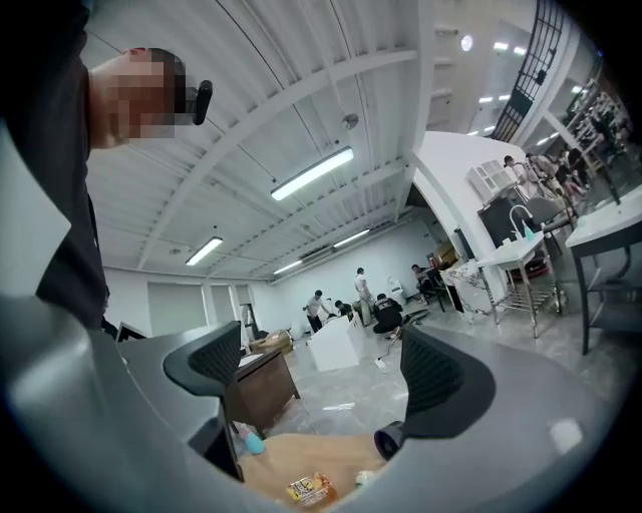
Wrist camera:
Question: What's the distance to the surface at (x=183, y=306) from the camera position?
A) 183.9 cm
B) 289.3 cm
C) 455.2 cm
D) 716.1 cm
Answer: B) 289.3 cm

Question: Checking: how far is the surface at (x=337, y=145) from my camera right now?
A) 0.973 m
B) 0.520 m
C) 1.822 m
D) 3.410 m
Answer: C) 1.822 m

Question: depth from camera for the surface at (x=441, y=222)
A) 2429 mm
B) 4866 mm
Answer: A) 2429 mm

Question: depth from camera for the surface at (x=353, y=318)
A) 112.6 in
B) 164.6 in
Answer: A) 112.6 in

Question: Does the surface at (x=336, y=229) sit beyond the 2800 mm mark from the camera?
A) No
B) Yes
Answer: B) Yes

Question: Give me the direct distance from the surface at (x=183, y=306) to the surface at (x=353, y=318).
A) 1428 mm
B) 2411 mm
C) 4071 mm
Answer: C) 4071 mm

